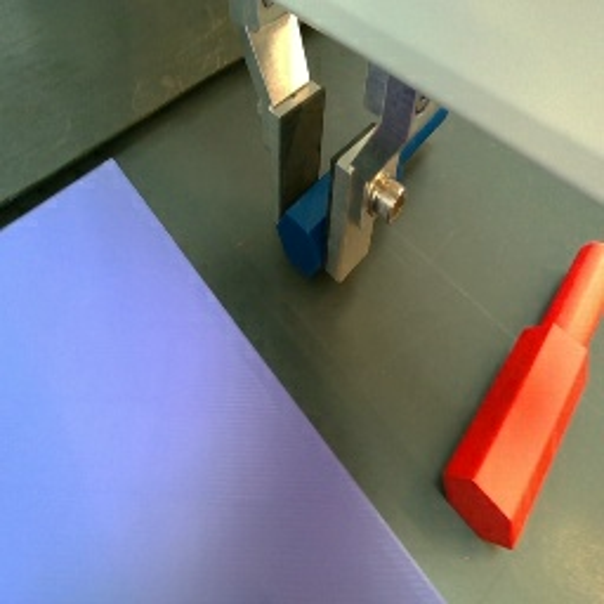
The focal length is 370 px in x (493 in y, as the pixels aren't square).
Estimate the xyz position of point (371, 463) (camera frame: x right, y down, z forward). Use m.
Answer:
(0.025, 0.040, 0.122)

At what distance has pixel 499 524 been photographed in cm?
10.2

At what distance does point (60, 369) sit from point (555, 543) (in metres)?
0.14

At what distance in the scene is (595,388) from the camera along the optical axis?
135mm

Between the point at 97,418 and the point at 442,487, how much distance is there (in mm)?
102

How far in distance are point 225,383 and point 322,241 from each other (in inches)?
3.14

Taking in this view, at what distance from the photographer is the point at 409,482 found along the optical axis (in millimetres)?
120

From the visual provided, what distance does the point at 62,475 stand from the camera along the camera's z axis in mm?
67

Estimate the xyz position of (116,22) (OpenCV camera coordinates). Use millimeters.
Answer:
(-87, -104, 179)

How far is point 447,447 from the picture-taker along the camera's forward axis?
4.92 inches

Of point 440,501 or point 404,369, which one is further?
point 404,369

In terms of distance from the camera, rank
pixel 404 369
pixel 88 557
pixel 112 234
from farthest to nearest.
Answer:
pixel 404 369 → pixel 112 234 → pixel 88 557

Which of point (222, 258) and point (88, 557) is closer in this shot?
point (88, 557)

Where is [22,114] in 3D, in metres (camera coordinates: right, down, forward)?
(-0.121, -0.064, 0.163)

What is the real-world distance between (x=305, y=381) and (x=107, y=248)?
0.07 metres

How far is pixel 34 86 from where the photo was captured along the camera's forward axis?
0.539 ft

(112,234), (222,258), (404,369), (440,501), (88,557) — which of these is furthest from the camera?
(222,258)

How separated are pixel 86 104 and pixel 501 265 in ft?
0.65

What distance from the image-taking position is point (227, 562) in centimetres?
6.2

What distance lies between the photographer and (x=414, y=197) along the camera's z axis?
17.7 cm

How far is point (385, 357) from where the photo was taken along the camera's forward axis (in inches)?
5.49

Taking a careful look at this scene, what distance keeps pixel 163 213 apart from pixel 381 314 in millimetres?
104
